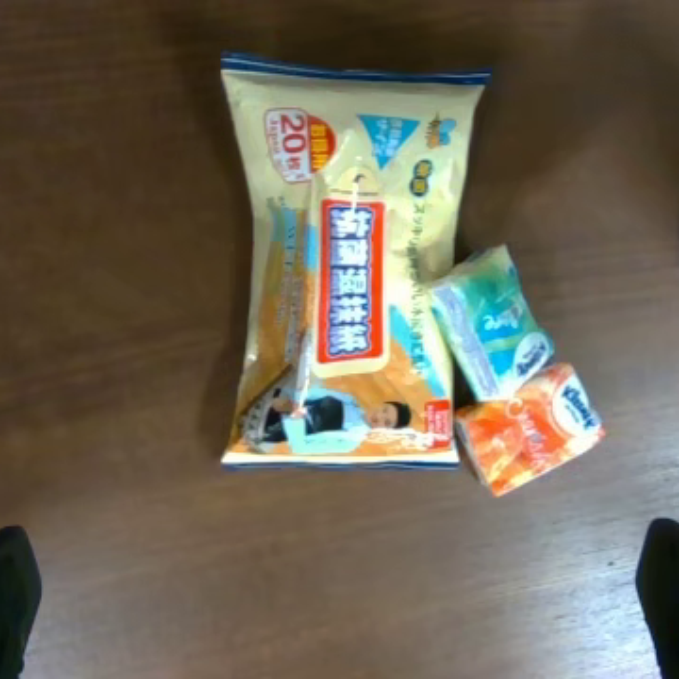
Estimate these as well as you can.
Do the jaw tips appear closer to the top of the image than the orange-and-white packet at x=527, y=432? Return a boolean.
False.
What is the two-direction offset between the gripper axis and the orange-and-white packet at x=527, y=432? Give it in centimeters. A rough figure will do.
Move the gripper 11 centimeters right and 13 centimeters down.
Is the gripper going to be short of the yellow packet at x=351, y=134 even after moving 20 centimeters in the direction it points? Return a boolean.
true
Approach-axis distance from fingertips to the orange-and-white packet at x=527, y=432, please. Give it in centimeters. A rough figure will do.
22 centimeters or so.
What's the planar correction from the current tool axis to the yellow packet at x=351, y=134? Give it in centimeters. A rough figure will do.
Shift it 0 centimeters right and 3 centimeters up.
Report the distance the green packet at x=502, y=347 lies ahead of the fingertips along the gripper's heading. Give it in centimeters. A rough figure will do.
22 centimeters in the pointing direction.
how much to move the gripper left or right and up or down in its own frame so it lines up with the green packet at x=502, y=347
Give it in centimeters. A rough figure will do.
The alignment correction needed for the green packet at x=502, y=347 in the end effector's frame is 9 centimeters right and 8 centimeters down.
